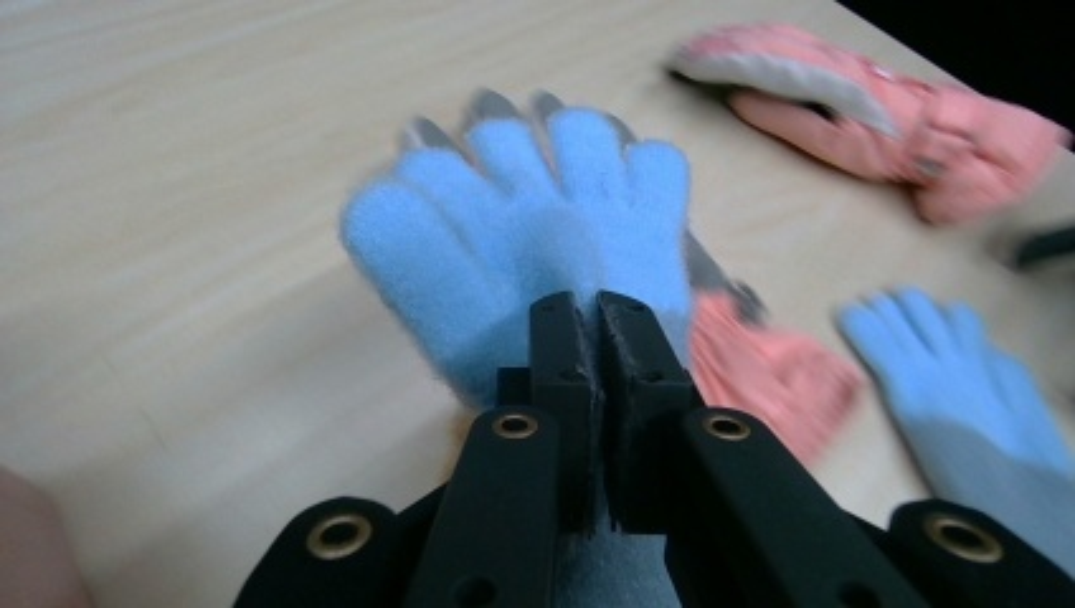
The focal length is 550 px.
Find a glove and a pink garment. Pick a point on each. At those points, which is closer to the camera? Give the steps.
Glove: pixel (964, 401), depth ≈ 23.8 cm
Pink garment: pixel (926, 135), depth ≈ 29.6 cm
Depths: 23.8 < 29.6
Closer: glove
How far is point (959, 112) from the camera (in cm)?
29.5
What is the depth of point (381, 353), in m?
0.217
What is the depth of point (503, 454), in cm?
6.7
